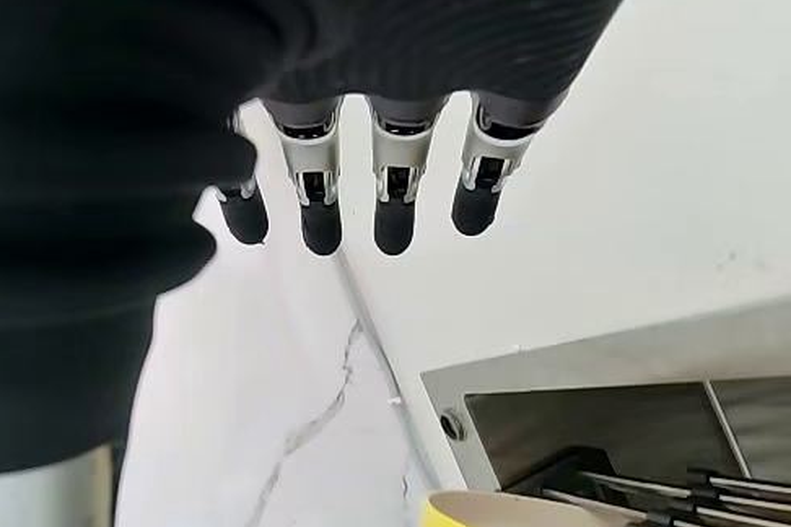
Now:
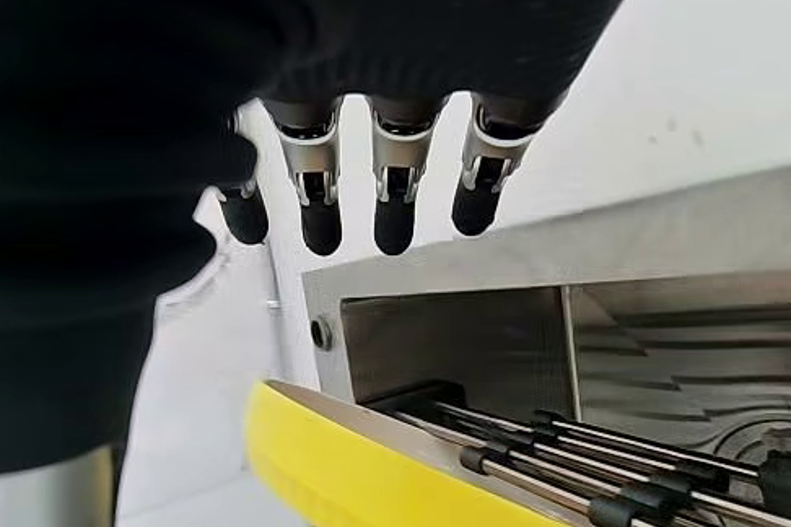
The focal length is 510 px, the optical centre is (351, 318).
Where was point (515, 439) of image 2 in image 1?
[675, 507]
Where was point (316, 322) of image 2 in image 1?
[445, 417]
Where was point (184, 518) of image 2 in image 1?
out of view
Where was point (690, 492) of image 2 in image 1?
out of view
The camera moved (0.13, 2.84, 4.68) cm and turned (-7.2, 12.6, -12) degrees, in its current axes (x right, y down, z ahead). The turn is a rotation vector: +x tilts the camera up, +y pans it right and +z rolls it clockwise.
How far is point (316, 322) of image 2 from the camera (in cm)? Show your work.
Match in image 1: (445, 417)
Lens distortion: small
Without the rotation = (445, 417) rotated by (7.2, -12.6, 12) degrees = (317, 356)
Parallax in y = 356 - 322 = 34 px
Pixels from centre = 356 - 318 = 38 px
Depth = (focal length × move down - pixels from centre × move ahead) / parallax = (510 × 2.84 - 38 × 4.68) / 34 = (1448.4 - 177.84) / 34 = 1270.56 / 34 = 37.4 cm
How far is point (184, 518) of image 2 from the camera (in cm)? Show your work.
Match in image 1: out of view, so can't triangulate
Depth by eye ≈ 44.9 cm
